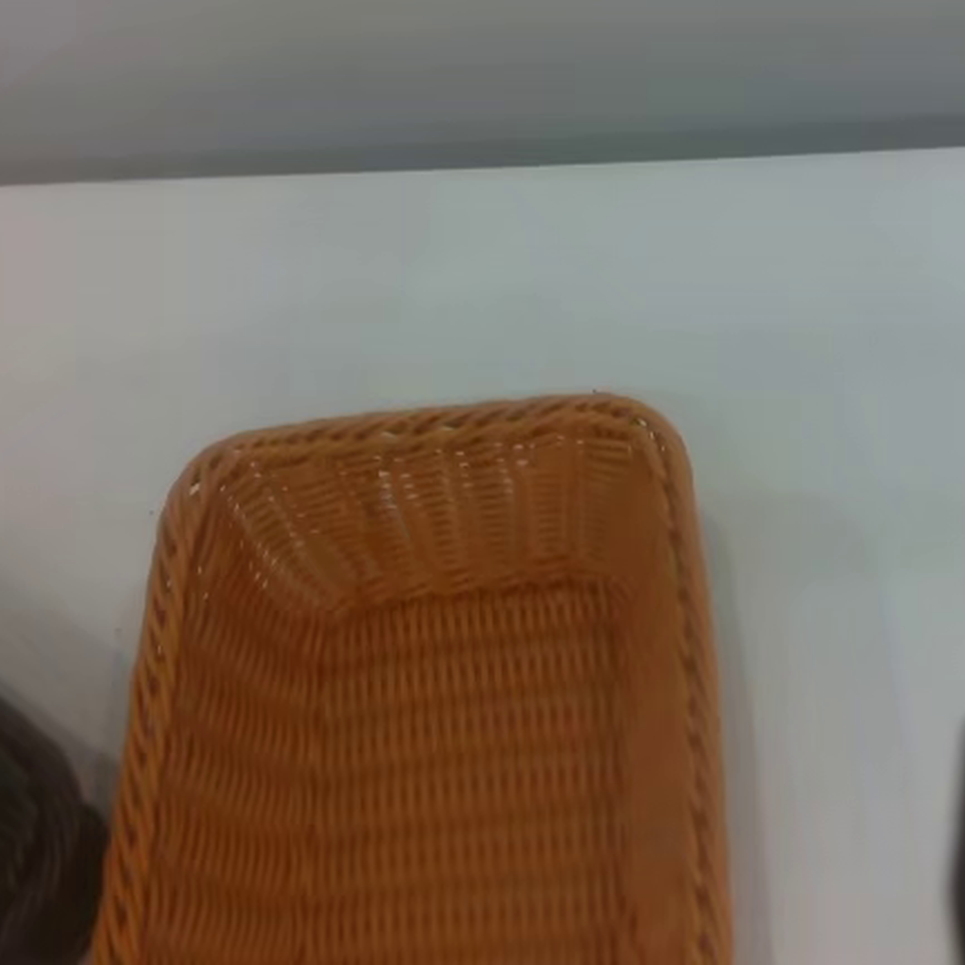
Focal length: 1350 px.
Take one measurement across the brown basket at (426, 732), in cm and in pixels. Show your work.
Physical span ≈ 20.3 cm
Edge pixels: (134, 680), (714, 680)
Apparent span = 714 - 134 = 580 px
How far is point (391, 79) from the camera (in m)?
0.729
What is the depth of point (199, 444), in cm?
64.5
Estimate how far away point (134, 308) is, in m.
0.694
